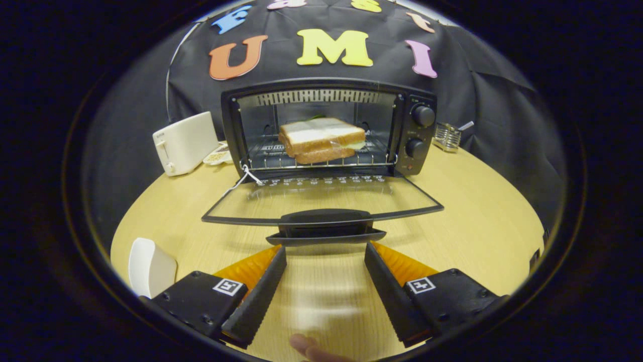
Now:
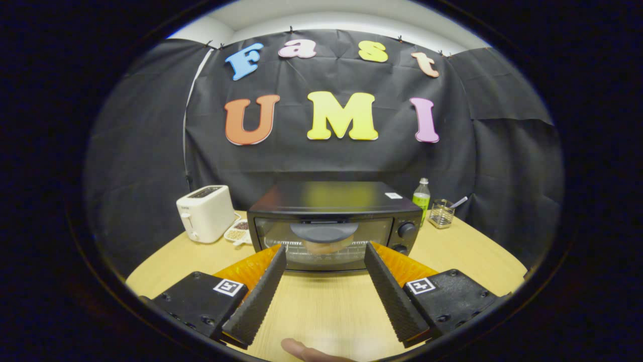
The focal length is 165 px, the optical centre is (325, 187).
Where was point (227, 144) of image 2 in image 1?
[211, 82]
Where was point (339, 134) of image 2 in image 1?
[332, 60]
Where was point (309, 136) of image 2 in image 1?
[299, 61]
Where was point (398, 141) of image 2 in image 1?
[394, 69]
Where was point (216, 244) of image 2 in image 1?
[194, 173]
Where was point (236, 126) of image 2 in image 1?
[220, 65]
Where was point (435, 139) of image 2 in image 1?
[433, 74]
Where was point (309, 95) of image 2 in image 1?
[299, 32]
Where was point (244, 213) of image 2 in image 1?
[228, 143]
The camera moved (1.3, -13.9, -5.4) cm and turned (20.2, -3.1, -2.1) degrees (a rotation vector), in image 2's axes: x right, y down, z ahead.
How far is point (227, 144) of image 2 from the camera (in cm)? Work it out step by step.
Same point in image 1: (211, 82)
Lens distortion: too large to triangulate
Depth by eye ~ 77.2 cm
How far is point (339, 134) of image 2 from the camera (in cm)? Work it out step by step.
Same point in image 1: (332, 60)
Lens distortion: too large to triangulate
Depth by eye ~ 80.1 cm
